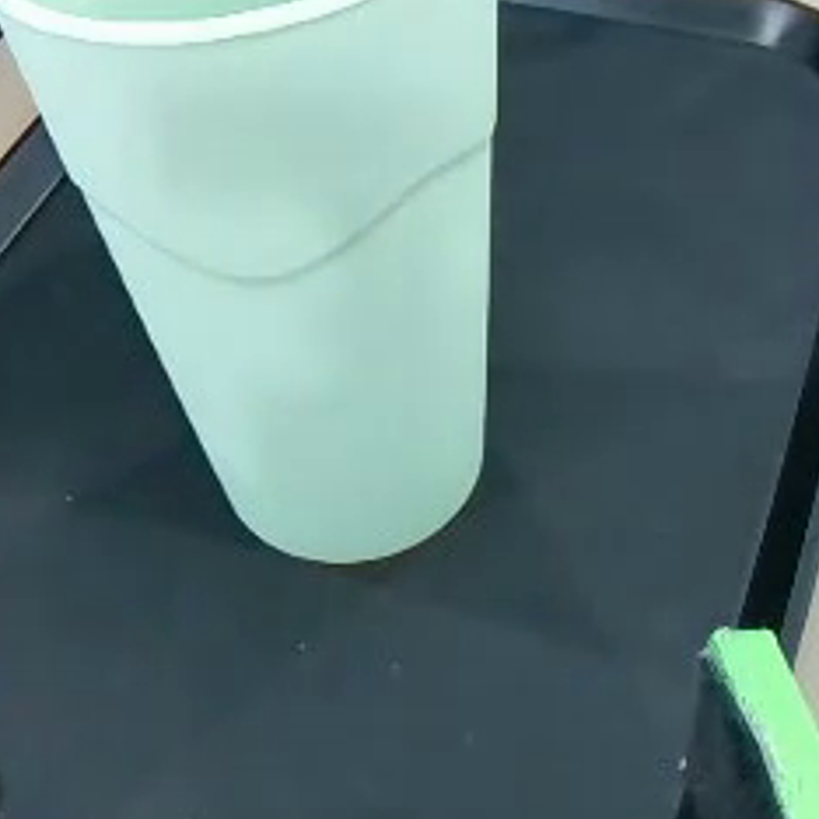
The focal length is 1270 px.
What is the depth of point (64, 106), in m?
0.19
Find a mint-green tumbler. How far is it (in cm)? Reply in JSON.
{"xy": [313, 103], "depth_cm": 18.2}
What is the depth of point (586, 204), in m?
0.36
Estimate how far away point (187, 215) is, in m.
0.20
